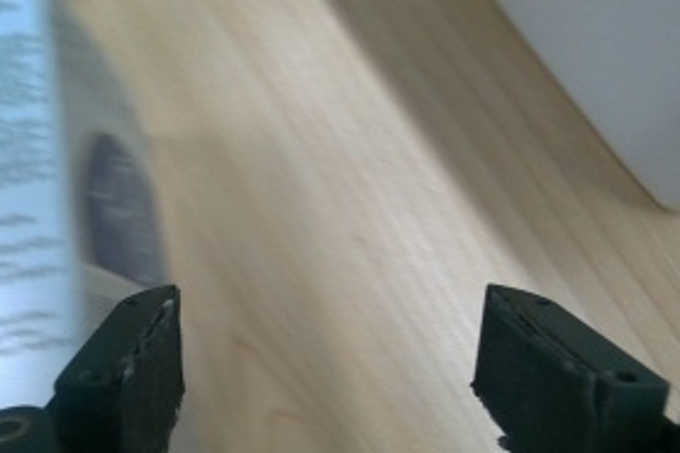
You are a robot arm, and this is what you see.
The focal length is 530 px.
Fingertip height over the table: 7.6 centimetres
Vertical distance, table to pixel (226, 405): 0.0 centimetres
